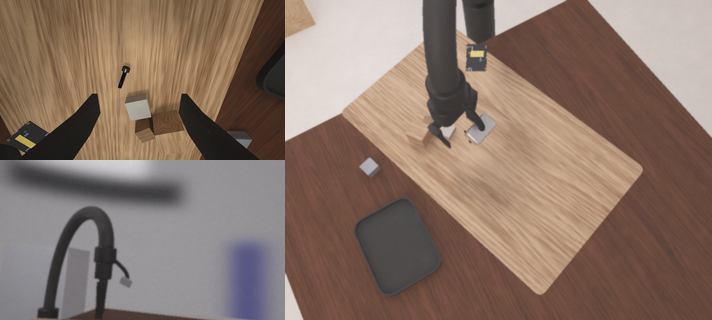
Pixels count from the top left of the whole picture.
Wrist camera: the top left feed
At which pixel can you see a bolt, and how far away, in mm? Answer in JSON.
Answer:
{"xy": [125, 70], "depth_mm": 163}

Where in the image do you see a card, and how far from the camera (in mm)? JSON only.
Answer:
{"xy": [27, 136], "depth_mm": 229}

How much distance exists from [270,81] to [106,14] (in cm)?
25.3

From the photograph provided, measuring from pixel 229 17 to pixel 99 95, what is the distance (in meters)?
0.21

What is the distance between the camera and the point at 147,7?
0.14 metres

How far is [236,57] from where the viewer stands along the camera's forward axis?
6.59 inches

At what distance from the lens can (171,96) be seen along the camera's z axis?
194mm

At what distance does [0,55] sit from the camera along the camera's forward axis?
0.17 metres

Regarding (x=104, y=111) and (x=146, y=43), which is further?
(x=104, y=111)

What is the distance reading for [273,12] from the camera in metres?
0.15

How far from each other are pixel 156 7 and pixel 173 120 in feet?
0.52

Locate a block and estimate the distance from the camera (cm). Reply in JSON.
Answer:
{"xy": [138, 107], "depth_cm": 18.0}

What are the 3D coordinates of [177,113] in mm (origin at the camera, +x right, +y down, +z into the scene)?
(56, 55, 195)

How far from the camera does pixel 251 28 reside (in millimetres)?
152

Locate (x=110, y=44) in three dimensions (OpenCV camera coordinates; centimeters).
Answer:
(-4.3, -4.7, 16.0)

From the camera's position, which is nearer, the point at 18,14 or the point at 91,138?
the point at 18,14

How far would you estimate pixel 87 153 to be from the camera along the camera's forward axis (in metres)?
0.25

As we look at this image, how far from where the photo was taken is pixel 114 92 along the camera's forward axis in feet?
0.62

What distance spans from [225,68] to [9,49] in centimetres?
30.1

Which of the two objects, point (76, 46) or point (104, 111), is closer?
point (76, 46)
